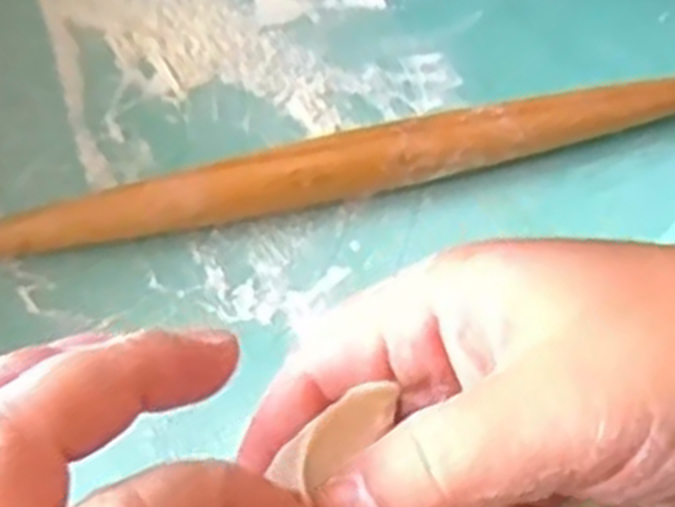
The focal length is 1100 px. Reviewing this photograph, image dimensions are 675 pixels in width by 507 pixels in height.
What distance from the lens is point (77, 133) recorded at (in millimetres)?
473

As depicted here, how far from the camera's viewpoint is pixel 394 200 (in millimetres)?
453

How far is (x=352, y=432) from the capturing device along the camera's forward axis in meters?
0.21

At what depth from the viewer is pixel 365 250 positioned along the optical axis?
1.458ft

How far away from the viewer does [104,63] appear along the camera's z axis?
1.599ft

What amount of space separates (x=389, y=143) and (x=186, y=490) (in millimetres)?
276

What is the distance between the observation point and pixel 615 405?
183 millimetres

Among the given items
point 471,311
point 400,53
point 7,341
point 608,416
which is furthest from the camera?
point 400,53

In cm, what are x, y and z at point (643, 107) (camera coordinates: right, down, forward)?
(12.5, -5.9, 44.8)

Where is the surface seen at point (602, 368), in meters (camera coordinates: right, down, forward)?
(0.045, 0.020, 0.185)

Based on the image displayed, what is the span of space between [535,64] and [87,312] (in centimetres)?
21.8

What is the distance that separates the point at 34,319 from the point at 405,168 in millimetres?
159

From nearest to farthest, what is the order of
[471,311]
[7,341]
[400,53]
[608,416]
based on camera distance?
[608,416] → [471,311] → [7,341] → [400,53]

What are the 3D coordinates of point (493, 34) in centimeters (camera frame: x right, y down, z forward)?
(6.8, -9.5, 48.6)

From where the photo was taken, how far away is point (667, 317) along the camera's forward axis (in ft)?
0.63

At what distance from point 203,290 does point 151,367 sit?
252mm

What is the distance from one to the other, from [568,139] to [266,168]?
4.83 inches

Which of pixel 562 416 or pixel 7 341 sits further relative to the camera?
pixel 7 341

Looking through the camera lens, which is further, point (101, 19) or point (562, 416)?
point (101, 19)

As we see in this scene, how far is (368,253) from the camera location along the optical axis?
444mm

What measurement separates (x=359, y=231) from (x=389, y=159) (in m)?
0.03

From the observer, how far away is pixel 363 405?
0.701 feet

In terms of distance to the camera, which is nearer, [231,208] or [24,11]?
[231,208]
